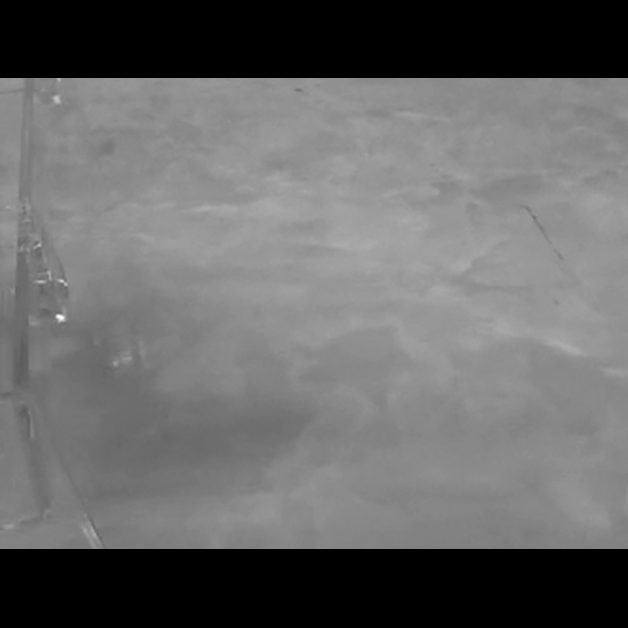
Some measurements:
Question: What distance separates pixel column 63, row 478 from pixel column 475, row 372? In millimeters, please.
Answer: My estimate is 130 millimeters.

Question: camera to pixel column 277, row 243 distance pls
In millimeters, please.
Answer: That's 303 millimeters.

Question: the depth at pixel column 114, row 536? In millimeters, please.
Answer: I'd estimate 205 millimeters.

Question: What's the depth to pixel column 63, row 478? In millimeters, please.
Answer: That's 220 millimeters.

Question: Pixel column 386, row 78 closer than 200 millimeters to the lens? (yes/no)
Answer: no

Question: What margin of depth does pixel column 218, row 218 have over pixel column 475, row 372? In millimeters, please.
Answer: It's 71 millimeters deeper.

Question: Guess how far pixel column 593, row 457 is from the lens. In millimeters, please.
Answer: I'd estimate 215 millimeters.

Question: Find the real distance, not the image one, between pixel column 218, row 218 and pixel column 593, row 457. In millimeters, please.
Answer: 178 millimeters

